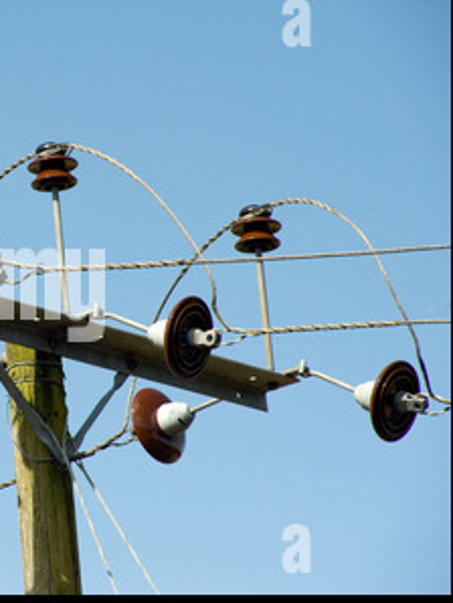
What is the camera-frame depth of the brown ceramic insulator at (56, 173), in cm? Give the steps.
Edge pixels: (27, 165), (78, 165)
True size across the line of sight: about 29.7 cm
Size in the image = 78 - 27 = 51 px
Focal length: about 2270 px
Distance = focal length * true size / size in the image = 2270 * 29.7 / 51 = 1321.9 cm
